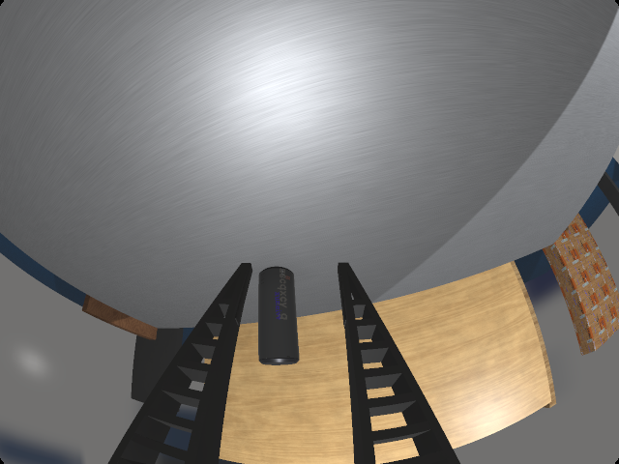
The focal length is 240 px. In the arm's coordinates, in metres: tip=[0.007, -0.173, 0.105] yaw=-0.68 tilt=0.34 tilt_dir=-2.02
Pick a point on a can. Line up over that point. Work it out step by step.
Can: pixel (277, 317)
Spot straight below the gripper: (288, 147)
Error right in the picture ≈ -0.035 m
Error up in the picture ≈ -0.187 m
Picture right, in the arm's axes = (cos(yaw), sin(yaw)) = (cos(-0.68), sin(-0.68)) = (0.778, -0.629)
Picture up, in the arm's axes = (-sin(yaw), cos(yaw)) = (0.629, 0.778)
Move = error right × picture right + error up × picture up = -0.035 × (0.778, -0.629) + (-0.187) × (0.629, 0.778) = (-0.145, -0.123) m
Goal = tip + move = (0.007, -0.173) + (-0.145, -0.123) = (-0.138, -0.296) m
Length of the move = √((-0.145)² + (-0.123)²) = 0.190 m
Lined up already (within 0.02 m)? 0.190 ≥ 0.02, so no
